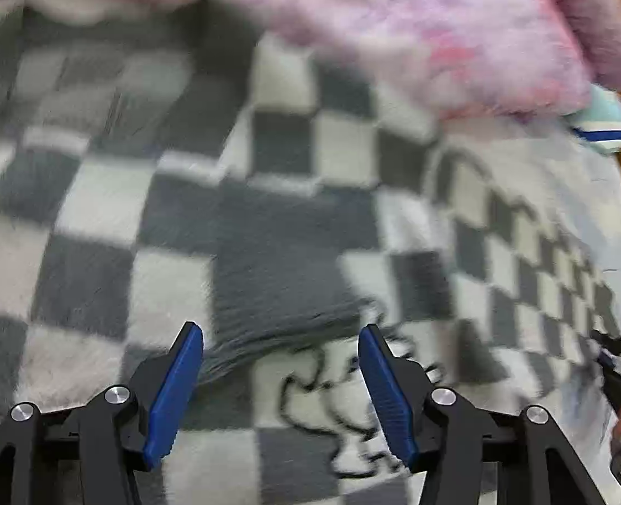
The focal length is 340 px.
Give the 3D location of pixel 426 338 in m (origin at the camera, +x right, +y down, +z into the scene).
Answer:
(0.077, 0.057, 0.211)

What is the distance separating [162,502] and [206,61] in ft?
0.908

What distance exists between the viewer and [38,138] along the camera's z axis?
0.487ft

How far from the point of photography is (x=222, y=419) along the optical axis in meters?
0.150

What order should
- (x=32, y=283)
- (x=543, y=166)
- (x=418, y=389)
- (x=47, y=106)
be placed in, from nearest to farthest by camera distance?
1. (x=418, y=389)
2. (x=32, y=283)
3. (x=47, y=106)
4. (x=543, y=166)

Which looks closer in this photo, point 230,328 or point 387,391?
point 387,391

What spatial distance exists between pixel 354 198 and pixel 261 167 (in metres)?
0.066

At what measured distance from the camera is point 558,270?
1.033 ft

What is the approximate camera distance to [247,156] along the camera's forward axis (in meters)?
0.202

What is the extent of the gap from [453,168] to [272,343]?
0.734 feet

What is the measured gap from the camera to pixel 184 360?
0.310ft

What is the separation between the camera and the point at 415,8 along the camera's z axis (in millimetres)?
231

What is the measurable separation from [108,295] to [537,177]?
0.462 meters

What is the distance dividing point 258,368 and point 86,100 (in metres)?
0.197

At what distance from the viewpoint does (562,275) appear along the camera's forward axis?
1.036 feet

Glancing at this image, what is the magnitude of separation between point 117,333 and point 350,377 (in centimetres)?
12.7

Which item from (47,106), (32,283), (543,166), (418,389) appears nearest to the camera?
(418,389)

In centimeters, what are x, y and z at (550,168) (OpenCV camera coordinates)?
(34.9, -11.6, 38.8)

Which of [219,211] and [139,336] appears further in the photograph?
[219,211]

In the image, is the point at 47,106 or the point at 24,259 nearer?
the point at 24,259

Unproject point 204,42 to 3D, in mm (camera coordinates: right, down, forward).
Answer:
(-77, -158, 211)

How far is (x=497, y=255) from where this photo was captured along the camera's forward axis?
27.0 centimetres

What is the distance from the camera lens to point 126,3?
201 mm
